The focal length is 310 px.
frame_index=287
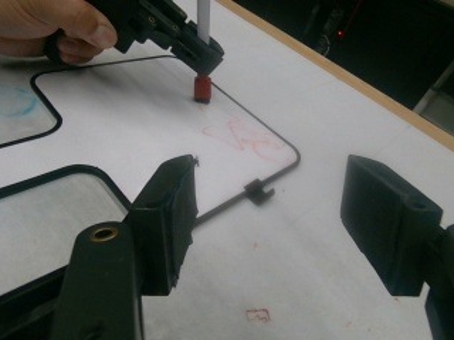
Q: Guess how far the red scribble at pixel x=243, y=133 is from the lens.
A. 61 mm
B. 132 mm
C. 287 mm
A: C. 287 mm
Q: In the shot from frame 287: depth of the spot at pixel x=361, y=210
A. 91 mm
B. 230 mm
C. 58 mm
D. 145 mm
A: A. 91 mm
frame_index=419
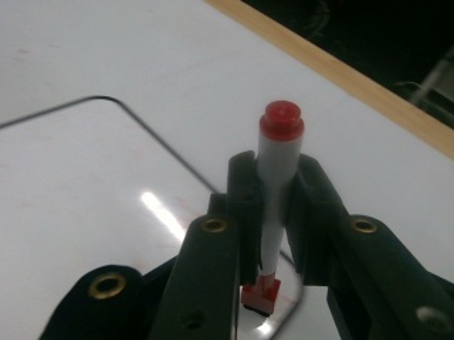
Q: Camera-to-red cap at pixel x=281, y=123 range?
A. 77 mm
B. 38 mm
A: A. 77 mm
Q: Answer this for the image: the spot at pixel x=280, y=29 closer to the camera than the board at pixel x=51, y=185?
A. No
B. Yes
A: A. No
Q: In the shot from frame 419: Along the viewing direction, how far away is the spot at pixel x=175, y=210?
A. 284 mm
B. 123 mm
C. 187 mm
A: C. 187 mm
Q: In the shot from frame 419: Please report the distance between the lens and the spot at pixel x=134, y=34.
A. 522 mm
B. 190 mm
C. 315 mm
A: C. 315 mm
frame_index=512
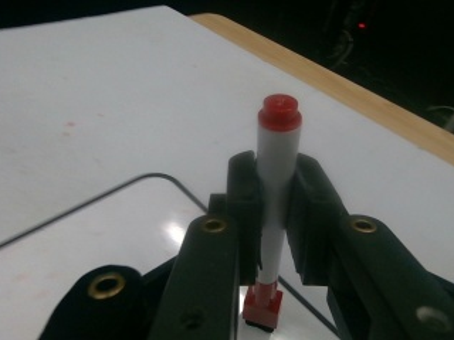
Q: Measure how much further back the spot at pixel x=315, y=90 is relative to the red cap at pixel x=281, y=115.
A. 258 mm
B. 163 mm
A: A. 258 mm
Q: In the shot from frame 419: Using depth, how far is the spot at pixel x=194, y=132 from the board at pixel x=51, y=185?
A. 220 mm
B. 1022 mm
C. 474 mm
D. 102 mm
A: D. 102 mm
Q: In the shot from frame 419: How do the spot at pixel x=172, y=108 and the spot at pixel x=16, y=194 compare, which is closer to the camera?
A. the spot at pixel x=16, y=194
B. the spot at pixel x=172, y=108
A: A. the spot at pixel x=16, y=194
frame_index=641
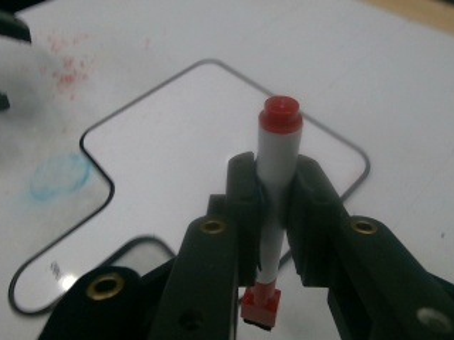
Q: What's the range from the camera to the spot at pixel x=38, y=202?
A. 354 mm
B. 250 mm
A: B. 250 mm
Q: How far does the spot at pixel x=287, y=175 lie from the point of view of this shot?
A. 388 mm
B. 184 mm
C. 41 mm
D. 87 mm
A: D. 87 mm
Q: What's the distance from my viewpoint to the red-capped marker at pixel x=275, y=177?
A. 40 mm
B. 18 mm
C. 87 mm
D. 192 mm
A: C. 87 mm
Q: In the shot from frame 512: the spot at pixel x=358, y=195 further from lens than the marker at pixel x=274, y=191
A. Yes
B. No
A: A. Yes
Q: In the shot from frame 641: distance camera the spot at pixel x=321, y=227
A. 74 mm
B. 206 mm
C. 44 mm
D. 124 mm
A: A. 74 mm
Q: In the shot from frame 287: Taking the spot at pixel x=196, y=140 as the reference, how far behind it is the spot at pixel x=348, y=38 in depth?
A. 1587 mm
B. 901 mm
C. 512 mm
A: A. 1587 mm
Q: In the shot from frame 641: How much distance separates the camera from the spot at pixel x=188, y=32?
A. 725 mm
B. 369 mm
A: B. 369 mm
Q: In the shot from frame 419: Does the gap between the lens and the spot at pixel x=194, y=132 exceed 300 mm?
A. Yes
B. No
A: B. No
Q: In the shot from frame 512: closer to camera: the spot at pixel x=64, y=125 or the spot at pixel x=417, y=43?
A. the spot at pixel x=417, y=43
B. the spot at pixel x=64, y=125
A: B. the spot at pixel x=64, y=125
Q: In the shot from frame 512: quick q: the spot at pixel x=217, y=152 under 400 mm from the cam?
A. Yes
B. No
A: A. Yes
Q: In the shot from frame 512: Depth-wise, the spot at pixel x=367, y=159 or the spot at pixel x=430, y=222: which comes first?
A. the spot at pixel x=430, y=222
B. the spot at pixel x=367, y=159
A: A. the spot at pixel x=430, y=222
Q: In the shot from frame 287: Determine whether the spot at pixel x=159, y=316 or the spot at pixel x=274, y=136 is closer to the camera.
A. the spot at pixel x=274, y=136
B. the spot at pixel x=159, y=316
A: B. the spot at pixel x=159, y=316
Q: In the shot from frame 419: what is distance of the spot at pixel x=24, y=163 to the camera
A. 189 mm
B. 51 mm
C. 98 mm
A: A. 189 mm
